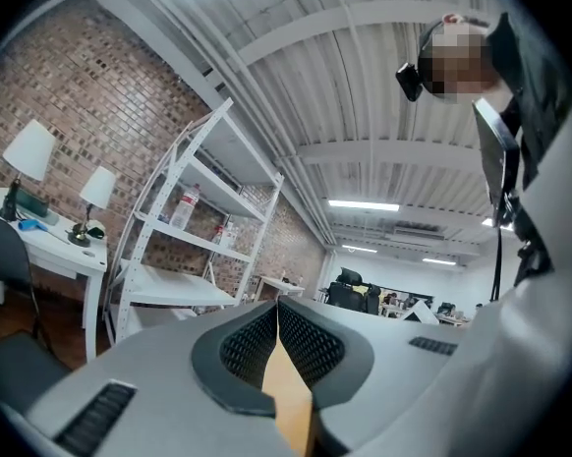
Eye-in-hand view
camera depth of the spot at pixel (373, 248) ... 4.60 m
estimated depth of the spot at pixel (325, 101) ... 1.45 m
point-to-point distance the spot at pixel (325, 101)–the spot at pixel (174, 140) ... 1.72 m
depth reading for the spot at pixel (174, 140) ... 1.00 m
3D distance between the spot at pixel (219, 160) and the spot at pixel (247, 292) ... 1.90 m
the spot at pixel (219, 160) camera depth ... 1.36 m
